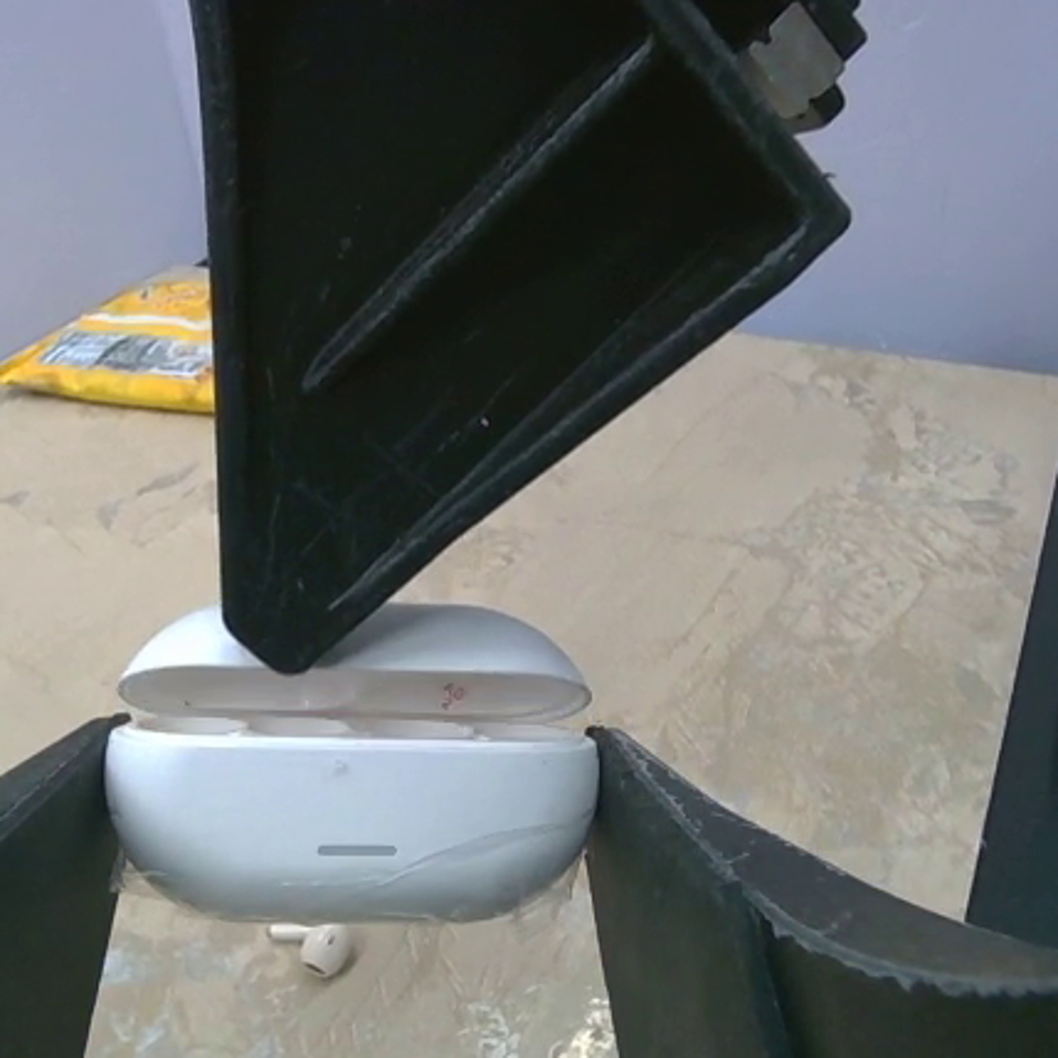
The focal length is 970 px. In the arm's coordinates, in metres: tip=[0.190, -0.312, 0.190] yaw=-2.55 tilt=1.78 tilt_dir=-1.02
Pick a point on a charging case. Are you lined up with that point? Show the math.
Charging case: pixel (346, 802)
Going straight down, the gripper lands: below the picture
Gap right in the picture ≈ 0.002 m
Gap up in the picture ≈ -0.022 m (measured in the arm's xy plane; from this camera angle, the point appears above the landing spot)
Picture right, in the arm's axes = (cos(yaw), sin(yaw)) = (cos(-2.55), sin(-2.55)) = (-0.830, -0.558)
Picture up, in the arm's axes = (-sin(yaw), cos(yaw)) = (0.558, -0.830)
Move = gap right × picture right + gap up × picture up = 0.002 × (-0.830, -0.558) + (-0.022) × (0.558, -0.830) = (-0.014, 0.017) m
Target = tip + move = (0.190, -0.312) + (-0.014, 0.017) = (0.176, -0.295) m
Distance to move = √((-0.014)² + 0.017²) = 0.022 m
Lined up (within 0.02 m)? 0.022 ≥ 0.02, so no
